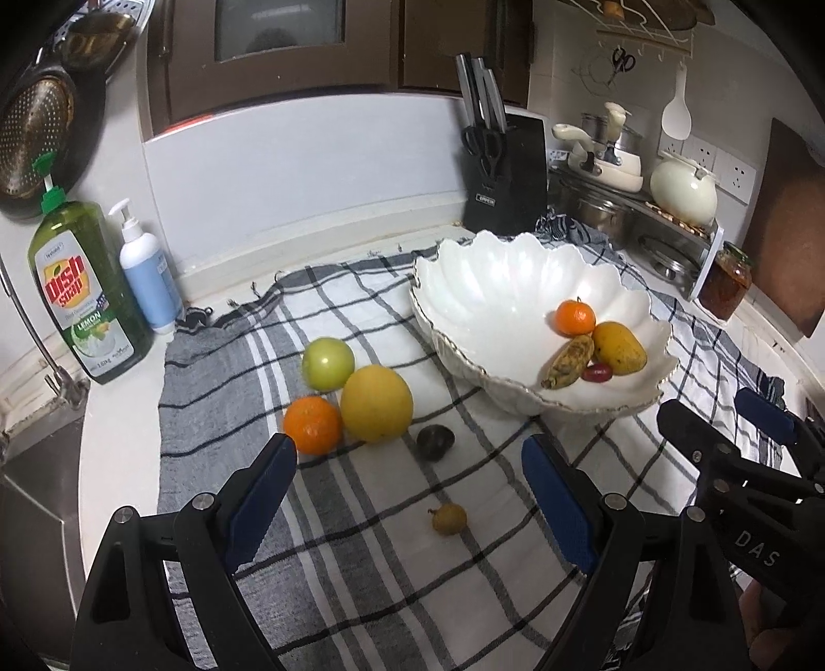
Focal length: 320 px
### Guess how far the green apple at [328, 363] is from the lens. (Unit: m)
Approximately 0.255 m

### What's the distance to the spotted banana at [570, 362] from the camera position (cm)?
Approximately 26.5 cm

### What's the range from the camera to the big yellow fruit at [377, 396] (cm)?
Approximately 22.0 cm

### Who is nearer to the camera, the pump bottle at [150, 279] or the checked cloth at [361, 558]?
The checked cloth

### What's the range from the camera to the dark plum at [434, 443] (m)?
Approximately 0.226 m

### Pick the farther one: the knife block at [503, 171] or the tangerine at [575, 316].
The knife block

